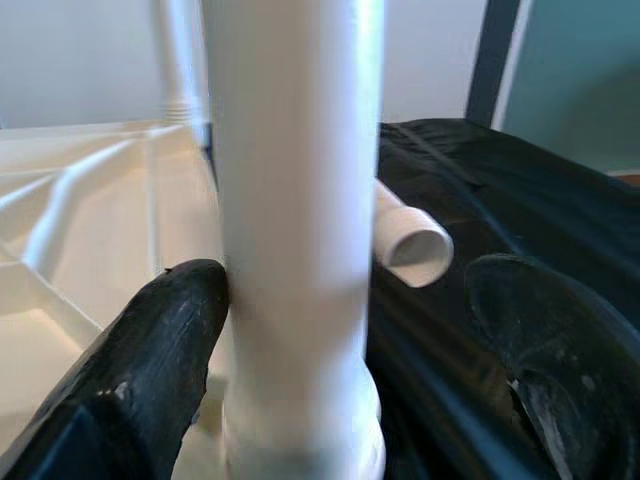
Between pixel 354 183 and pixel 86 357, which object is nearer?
pixel 86 357

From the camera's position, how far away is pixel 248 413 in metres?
0.103

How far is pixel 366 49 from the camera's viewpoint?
0.257 feet

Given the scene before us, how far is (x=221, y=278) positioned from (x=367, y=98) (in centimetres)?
5.0

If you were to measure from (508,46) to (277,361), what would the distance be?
80.8 centimetres

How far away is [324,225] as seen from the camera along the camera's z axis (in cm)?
8.5

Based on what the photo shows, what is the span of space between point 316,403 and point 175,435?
0.039 m

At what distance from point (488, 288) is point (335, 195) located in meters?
0.039

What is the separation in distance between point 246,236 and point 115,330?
0.032 metres

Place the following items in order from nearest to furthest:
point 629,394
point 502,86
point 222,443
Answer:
point 629,394
point 222,443
point 502,86

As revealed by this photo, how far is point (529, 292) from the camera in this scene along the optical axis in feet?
0.244

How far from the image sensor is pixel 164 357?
6.4cm

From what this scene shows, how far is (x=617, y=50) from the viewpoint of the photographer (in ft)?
2.618

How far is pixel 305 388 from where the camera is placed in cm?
9.6

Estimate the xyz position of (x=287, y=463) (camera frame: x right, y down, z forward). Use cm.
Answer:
(-0.8, 5.8, 10.1)

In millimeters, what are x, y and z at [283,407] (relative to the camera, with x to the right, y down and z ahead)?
(-9, 42, 98)

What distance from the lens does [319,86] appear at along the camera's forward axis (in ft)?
0.247

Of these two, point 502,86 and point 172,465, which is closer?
point 172,465

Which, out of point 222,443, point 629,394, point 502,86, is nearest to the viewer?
point 629,394

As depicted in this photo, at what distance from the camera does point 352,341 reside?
98 millimetres

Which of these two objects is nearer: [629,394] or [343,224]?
[629,394]

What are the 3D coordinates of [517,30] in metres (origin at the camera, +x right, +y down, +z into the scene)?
(0.356, -0.364, 0.716)

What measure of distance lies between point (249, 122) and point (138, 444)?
5.8cm
